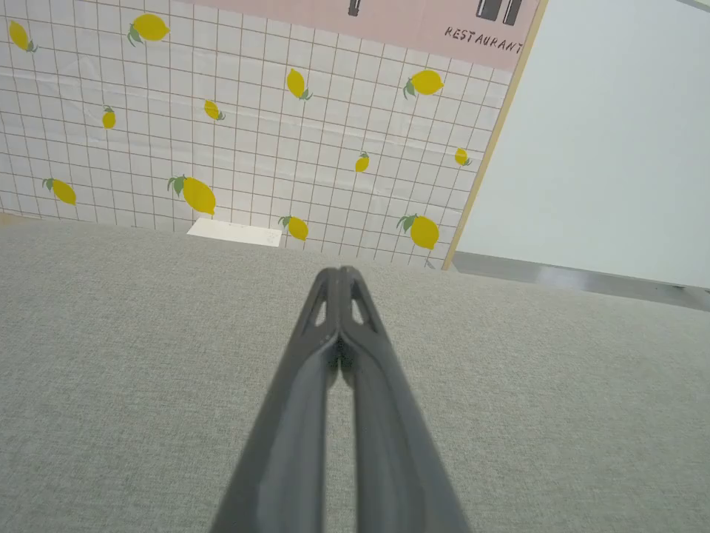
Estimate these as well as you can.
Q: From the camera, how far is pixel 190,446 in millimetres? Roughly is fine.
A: The depth is 205 millimetres.
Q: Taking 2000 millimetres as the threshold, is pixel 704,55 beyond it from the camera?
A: No
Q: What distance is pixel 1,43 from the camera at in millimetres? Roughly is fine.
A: Estimated at 658 millimetres.
